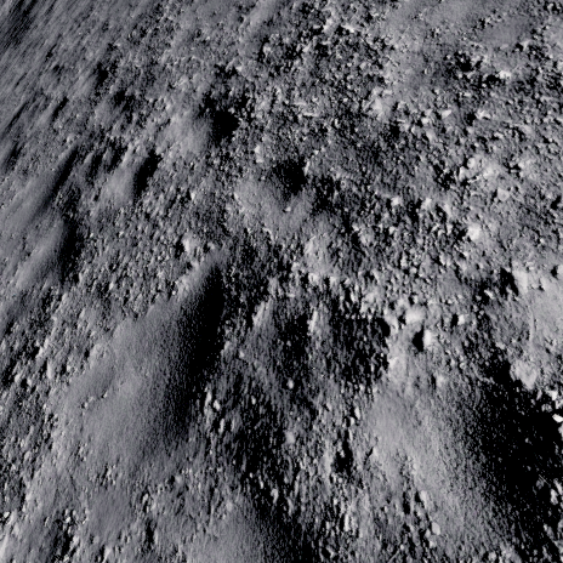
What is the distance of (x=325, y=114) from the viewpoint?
3.21 metres

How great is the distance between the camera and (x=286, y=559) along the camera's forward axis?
70.6 inches

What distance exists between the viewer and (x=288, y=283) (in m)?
2.57

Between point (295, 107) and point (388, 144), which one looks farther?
point (295, 107)

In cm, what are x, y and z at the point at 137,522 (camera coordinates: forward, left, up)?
(231, 82, -140)

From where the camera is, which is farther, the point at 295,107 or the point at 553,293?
the point at 295,107

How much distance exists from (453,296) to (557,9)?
2.20m

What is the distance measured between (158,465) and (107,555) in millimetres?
538

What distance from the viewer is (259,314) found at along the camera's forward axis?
2569 millimetres

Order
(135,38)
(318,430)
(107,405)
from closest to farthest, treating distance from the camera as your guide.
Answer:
(318,430) → (107,405) → (135,38)

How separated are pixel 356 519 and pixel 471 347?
95cm

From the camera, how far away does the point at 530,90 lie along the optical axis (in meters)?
2.31

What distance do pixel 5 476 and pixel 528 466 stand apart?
357cm

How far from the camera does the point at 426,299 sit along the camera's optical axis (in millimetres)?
2030

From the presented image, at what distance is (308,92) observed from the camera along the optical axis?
348cm

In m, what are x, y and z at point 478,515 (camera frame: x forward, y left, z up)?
(1.50, -0.80, -0.94)

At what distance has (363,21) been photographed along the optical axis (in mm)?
3580

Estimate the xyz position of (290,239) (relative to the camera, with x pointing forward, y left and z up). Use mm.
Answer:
(2742, -75, 295)

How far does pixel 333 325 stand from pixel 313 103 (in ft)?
6.96

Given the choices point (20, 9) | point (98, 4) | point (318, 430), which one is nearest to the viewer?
point (318, 430)

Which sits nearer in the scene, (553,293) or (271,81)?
(553,293)

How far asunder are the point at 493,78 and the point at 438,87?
0.36 meters

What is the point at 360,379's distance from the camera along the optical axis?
2.01m
